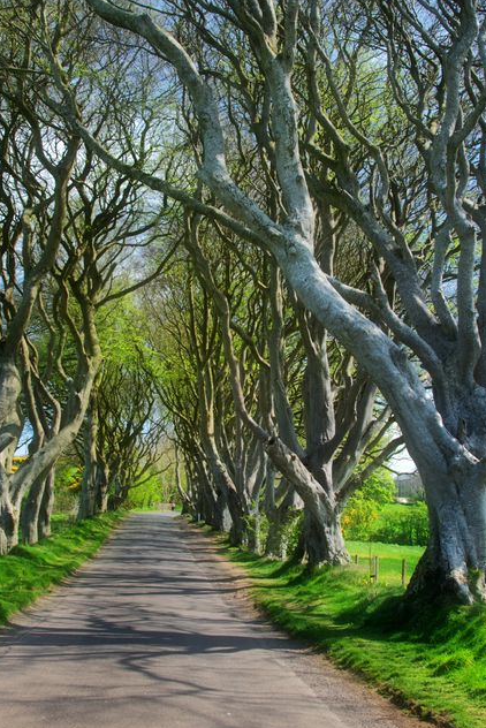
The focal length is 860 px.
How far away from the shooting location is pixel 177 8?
1469cm

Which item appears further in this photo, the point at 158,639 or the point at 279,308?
the point at 279,308

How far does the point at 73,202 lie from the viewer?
22224mm

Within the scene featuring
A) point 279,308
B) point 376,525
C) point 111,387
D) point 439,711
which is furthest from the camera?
point 376,525

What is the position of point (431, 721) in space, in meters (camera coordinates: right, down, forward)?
(1.51, 2.86, 6.98)

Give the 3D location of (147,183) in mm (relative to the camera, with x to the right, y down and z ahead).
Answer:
(-1249, -2368, 11189)

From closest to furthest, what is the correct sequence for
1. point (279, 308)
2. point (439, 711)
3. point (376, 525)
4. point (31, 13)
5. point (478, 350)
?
point (439, 711)
point (478, 350)
point (31, 13)
point (279, 308)
point (376, 525)

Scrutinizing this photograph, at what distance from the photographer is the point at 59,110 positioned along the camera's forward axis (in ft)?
43.7

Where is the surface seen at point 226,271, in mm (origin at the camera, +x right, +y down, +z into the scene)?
(-451, -2490, 22974)

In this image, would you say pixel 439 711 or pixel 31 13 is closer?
pixel 439 711

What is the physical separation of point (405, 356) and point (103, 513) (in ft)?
131

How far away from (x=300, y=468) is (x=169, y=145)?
899cm

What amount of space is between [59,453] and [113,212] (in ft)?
19.5

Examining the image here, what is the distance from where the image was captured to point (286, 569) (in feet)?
60.7

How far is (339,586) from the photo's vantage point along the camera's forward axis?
46.4 feet

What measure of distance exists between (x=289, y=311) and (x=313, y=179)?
1026 cm

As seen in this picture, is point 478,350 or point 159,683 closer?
point 159,683

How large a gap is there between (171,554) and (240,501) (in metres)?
4.25

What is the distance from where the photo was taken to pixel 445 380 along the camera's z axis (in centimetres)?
1113

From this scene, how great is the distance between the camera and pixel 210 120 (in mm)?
10900

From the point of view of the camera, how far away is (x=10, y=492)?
18.9 m

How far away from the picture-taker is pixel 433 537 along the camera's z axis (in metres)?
10.3

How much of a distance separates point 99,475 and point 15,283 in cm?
2824
